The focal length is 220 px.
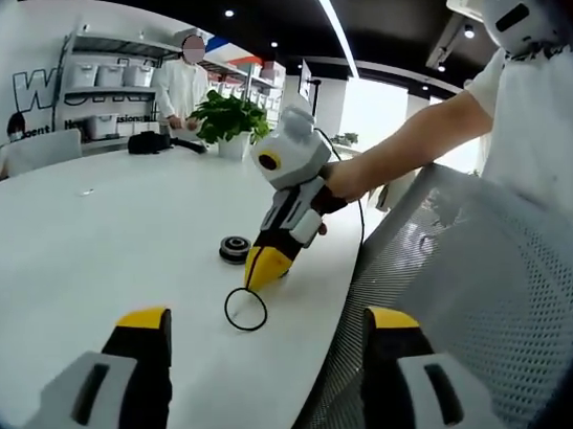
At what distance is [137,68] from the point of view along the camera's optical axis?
1441 millimetres

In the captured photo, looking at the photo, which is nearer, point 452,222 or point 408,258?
point 452,222

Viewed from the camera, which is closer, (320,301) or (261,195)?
(320,301)

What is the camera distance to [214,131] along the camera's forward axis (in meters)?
0.852

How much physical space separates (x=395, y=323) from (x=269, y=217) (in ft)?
0.638

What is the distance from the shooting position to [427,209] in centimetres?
26.8

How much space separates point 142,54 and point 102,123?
44.37 inches

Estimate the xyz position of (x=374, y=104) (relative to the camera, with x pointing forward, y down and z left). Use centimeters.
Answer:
(478.3, -276.9, -225.7)

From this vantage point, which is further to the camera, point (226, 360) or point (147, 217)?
point (147, 217)

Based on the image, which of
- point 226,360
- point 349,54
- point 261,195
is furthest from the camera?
point 349,54

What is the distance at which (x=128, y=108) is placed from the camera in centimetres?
202.6

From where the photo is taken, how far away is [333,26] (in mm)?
2388

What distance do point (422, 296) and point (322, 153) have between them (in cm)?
19.0

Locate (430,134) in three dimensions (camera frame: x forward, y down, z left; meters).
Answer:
(0.263, -0.117, -0.215)

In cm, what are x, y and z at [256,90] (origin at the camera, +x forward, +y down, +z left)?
(414.6, -263.6, 62.0)

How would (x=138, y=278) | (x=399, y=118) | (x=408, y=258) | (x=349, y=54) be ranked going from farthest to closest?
(x=399, y=118)
(x=349, y=54)
(x=408, y=258)
(x=138, y=278)

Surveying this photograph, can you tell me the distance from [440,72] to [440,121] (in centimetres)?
516.0

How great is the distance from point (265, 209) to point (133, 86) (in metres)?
2.186

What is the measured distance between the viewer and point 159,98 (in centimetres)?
112.2

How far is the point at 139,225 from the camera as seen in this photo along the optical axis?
12.18 inches

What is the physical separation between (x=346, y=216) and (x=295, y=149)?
0.322 metres

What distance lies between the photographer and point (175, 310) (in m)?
0.184

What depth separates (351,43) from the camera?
3544mm
